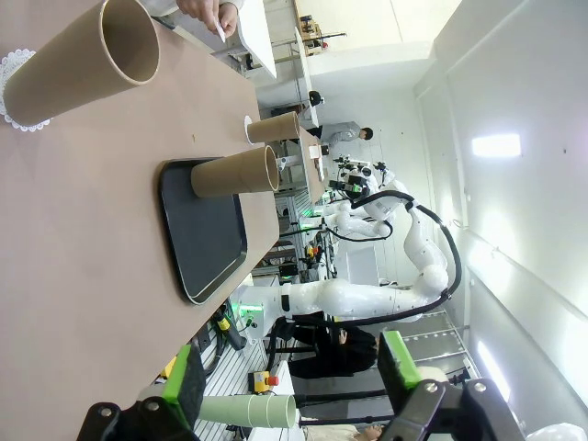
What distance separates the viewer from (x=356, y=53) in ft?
12.48

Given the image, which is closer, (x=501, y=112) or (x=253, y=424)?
(x=253, y=424)

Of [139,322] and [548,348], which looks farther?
[548,348]

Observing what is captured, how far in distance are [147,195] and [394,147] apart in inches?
203.82

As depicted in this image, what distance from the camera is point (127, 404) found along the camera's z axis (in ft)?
1.16

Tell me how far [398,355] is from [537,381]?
3.39 metres

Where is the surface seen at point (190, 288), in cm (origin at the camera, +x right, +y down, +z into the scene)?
(-18.4, 11.3, 57.2)

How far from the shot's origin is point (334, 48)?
4204mm

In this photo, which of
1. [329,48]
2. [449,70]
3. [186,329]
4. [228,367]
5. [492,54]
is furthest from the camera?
[329,48]

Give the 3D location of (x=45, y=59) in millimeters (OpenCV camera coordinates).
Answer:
(-206, -138, 196)

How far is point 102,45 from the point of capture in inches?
7.35

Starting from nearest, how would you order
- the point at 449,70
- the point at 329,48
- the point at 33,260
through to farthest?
the point at 33,260 → the point at 449,70 → the point at 329,48

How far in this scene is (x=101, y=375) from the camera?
0.32 meters

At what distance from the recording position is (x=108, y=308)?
14.38 inches

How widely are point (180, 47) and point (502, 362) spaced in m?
4.00

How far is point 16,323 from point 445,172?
506.0cm

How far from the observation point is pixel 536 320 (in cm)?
233.0

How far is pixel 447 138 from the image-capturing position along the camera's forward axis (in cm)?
413.2

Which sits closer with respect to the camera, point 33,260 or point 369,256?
point 33,260

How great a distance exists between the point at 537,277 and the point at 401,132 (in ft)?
11.11

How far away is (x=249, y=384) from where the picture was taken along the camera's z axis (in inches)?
43.03

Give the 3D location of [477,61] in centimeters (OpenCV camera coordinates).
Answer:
(193.0, -171.9, 283.3)

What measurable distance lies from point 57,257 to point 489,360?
169.61 inches
